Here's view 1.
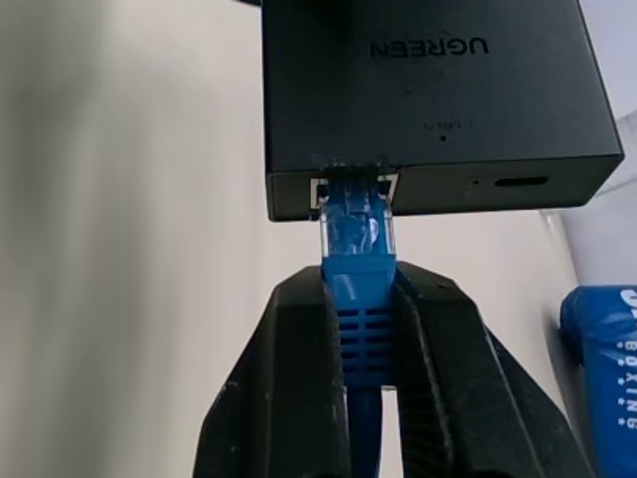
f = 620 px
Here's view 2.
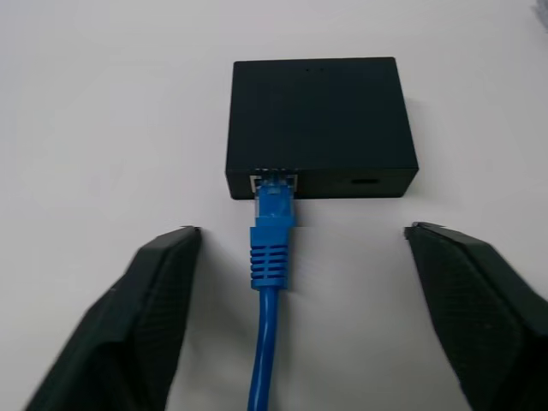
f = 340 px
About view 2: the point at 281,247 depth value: 9.1 cm
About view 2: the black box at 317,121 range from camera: 10.1 cm
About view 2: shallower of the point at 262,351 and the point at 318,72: The point at 262,351
